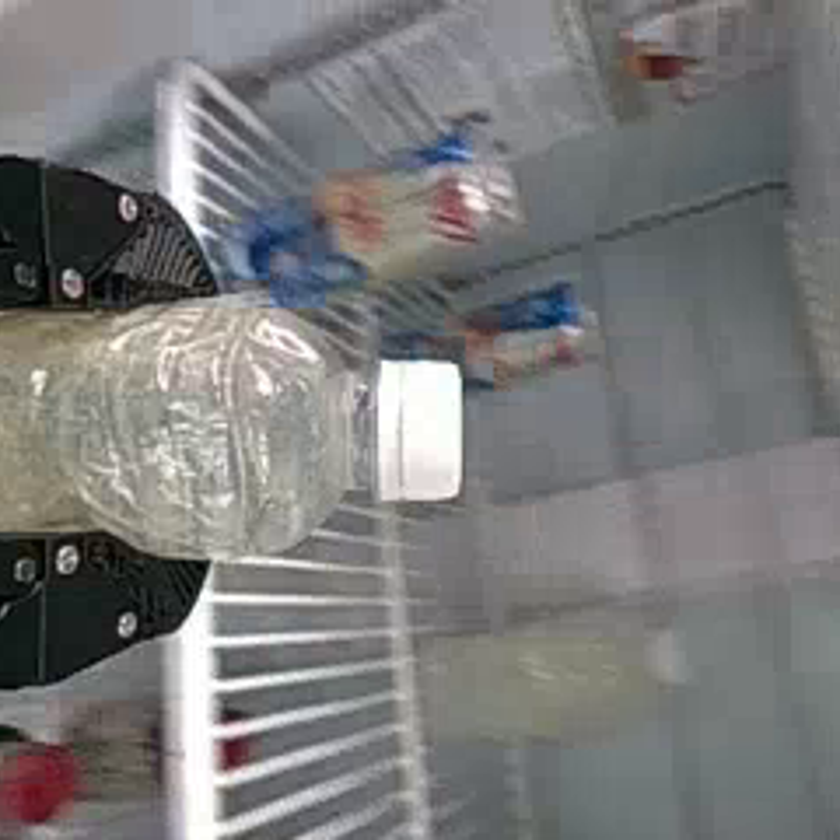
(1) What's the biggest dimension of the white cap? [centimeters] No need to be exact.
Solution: 3
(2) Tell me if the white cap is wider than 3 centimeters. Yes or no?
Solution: No.
